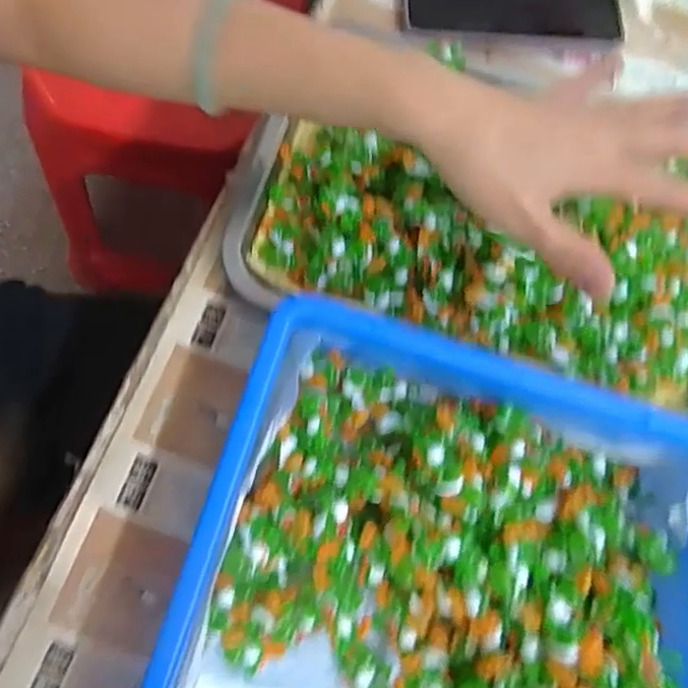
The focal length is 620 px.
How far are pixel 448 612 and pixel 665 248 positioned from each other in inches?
9.57

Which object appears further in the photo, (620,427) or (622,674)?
(620,427)

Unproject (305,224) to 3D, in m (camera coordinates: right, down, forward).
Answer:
(-0.025, -0.075, 0.377)

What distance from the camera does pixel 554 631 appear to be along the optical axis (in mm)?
297

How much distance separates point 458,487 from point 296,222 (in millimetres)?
179

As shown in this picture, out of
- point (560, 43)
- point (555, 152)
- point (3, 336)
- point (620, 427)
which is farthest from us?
point (3, 336)

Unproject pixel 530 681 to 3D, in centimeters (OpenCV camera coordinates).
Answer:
(8.3, 15.0, 30.1)

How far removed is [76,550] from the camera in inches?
12.75

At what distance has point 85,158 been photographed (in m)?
0.693

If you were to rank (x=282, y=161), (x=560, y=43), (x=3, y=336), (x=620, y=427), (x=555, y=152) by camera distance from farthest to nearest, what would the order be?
(x=3, y=336)
(x=560, y=43)
(x=282, y=161)
(x=620, y=427)
(x=555, y=152)

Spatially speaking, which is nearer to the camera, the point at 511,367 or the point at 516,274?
the point at 511,367

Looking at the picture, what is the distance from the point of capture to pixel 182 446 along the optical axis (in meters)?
0.346

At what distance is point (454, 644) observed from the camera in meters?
0.323

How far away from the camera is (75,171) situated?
0.724 metres

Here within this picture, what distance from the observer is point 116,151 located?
670mm

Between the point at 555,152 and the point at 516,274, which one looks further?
the point at 516,274

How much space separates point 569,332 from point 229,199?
222mm

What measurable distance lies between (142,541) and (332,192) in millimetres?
214

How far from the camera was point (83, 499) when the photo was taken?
33.0 centimetres

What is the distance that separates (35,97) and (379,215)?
1.669 feet

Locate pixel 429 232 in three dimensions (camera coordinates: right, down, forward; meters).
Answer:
(0.048, -0.065, 0.353)

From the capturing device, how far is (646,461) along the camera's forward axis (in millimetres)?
359

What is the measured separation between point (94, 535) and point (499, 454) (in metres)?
0.217
